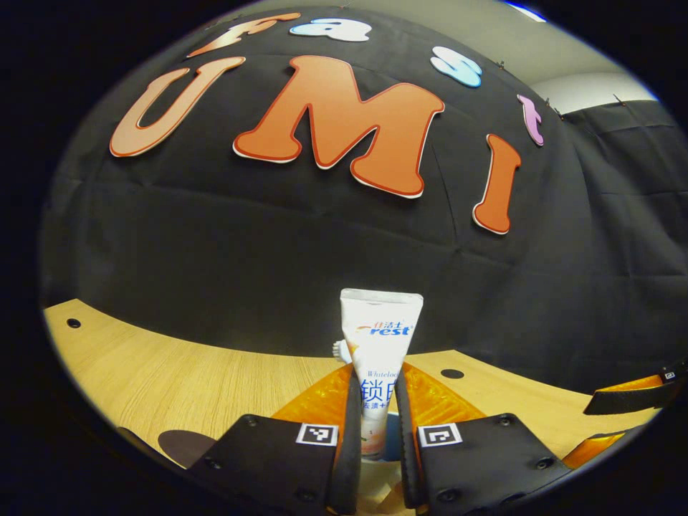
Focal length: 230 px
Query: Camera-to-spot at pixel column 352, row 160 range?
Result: About 39.3 cm.
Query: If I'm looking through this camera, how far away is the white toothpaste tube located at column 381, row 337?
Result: About 11.1 cm.
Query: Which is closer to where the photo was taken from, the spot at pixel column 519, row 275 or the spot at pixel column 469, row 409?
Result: The spot at pixel column 469, row 409.
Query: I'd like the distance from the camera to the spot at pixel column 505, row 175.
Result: About 51.4 cm.
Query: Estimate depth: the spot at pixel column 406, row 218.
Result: About 45.2 cm.
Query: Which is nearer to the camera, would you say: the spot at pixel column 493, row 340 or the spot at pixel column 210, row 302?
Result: The spot at pixel column 210, row 302.
